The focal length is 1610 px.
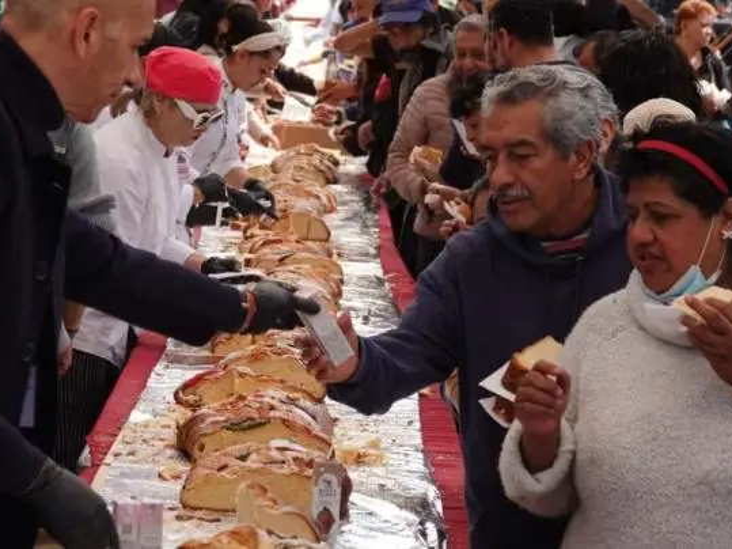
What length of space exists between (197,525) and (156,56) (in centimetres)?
230

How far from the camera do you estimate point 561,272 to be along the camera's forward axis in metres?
3.20

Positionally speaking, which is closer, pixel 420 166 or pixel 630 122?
pixel 630 122

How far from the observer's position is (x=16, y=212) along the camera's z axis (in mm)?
2501

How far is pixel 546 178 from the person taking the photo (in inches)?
123

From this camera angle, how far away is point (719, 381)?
8.86 feet

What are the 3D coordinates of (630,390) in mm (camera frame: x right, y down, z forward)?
(452, 198, 2763)

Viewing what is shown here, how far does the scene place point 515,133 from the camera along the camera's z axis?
3.11m

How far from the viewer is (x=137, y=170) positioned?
16.8 ft

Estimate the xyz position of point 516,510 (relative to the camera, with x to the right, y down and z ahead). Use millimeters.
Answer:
(297, 465, 3185)

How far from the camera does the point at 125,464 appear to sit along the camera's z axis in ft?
13.7

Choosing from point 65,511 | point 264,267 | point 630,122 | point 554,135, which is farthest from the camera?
point 264,267

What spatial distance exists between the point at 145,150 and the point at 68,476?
9.18ft

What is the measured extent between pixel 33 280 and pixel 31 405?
263mm

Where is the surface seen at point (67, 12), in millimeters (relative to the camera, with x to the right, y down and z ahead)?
(-471, -412, 2517)

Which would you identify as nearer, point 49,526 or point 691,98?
point 49,526

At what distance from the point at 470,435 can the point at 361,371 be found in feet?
0.89

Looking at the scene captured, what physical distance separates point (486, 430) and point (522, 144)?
57 cm

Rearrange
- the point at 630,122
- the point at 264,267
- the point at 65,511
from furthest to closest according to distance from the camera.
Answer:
the point at 264,267 → the point at 630,122 → the point at 65,511

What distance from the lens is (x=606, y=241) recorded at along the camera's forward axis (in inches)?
126

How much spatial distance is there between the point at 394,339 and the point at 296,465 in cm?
65

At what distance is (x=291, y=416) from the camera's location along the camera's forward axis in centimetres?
418
